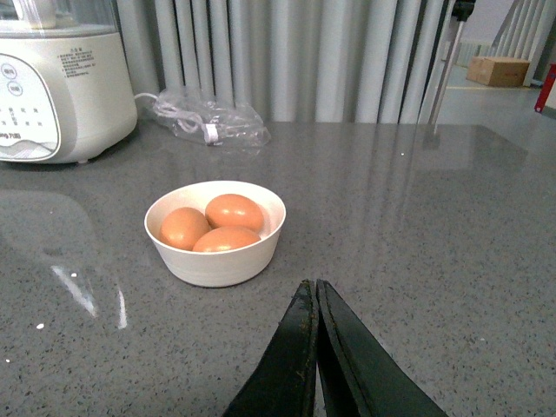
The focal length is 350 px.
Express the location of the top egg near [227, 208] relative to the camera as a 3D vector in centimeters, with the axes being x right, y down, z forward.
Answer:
(-4.8, -0.4, 32.1)
